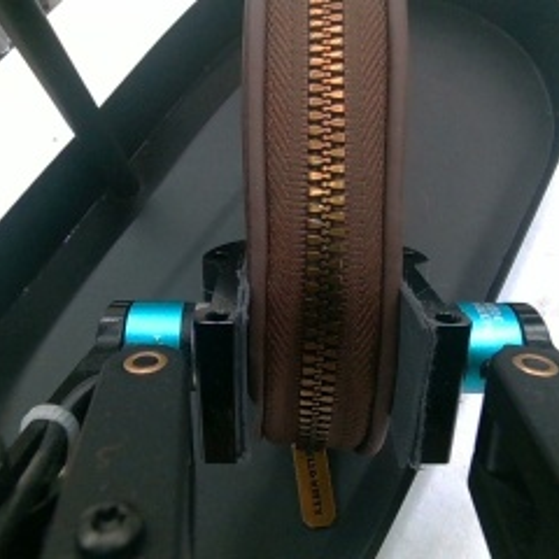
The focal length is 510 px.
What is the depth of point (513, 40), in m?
0.201
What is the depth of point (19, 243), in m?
0.183
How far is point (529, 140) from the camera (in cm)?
18.7
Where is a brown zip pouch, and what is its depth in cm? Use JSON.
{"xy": [324, 47], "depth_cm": 7.6}
